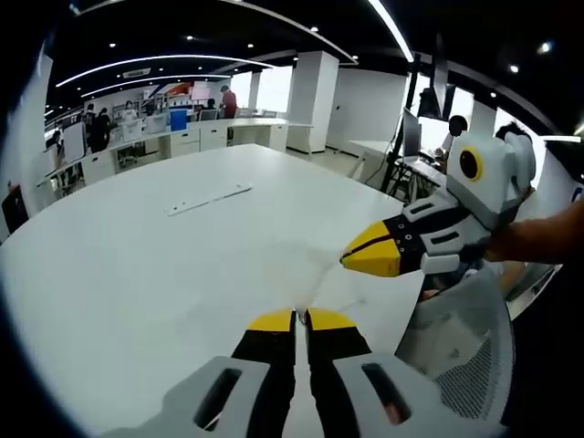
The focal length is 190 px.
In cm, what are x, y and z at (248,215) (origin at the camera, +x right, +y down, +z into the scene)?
(-12.7, -0.9, 49.7)

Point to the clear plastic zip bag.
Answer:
(318,274)

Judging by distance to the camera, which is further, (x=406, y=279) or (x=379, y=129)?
(x=379, y=129)

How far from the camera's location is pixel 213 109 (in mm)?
3390

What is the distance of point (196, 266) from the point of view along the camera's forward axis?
1.071ft

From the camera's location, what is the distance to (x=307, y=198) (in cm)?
62.6

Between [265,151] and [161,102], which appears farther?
[161,102]

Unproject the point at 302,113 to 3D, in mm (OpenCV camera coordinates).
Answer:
(123, -2434, 3990)

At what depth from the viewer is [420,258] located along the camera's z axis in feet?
0.416

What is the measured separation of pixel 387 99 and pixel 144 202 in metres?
5.050

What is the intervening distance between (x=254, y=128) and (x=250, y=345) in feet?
11.232

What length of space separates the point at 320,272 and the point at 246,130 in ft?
10.965

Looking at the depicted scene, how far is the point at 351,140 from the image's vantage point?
2.243 m

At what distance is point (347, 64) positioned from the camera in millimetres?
3727

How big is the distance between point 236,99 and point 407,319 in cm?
467.4

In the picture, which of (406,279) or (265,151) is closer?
(406,279)

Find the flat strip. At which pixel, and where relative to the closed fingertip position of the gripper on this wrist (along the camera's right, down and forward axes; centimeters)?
(209, 199), offset (-26.2, -11.1, 41.5)

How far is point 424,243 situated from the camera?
0.420 ft

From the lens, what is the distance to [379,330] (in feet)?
0.860
